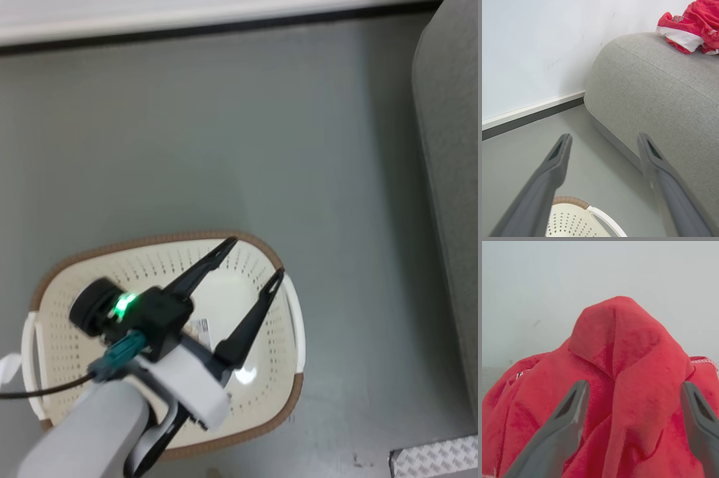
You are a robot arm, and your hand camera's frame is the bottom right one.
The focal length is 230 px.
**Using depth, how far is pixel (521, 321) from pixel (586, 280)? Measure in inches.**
5.1 inches.

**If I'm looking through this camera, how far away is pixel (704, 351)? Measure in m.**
0.538 metres.

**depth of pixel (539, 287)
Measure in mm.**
389 millimetres.

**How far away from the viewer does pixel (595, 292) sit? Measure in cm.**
40.9 centimetres.

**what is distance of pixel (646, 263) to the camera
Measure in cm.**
39.7 centimetres.

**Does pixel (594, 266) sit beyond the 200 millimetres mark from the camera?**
Yes.

